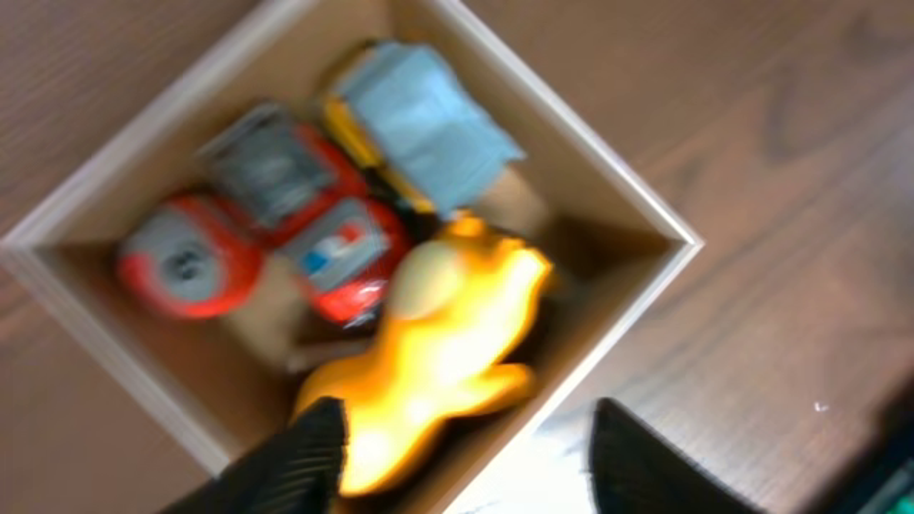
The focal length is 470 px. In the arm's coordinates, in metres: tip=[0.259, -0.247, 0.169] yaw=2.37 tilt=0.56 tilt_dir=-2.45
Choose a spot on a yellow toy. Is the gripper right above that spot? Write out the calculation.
Yellow toy: pixel (430, 377)
Going straight down, the gripper lands at: (441, 363)
Offset right in the picture ≈ -0.004 m
Offset up in the picture ≈ -0.006 m
Picture right, in the arm's axes = (cos(yaw), sin(yaw)) = (cos(2.37), sin(2.37)) = (-0.717, 0.697)
Picture up, in the arm's axes = (-sin(yaw), cos(yaw)) = (-0.697, -0.717)
Move = offset right * picture right + offset up * picture up = -0.004 * (-0.717, 0.697) + (-0.006) * (-0.697, -0.717) = (0.007, 0.002) m
Goal = tip + move = (0.259, -0.247) + (0.007, 0.002) = (0.266, -0.245) m
Length of the move = sqrt(0.007^2 + 0.002^2) = 0.007 m
Lined up (within 0.02 m)? 0.007 < 0.02, so yes
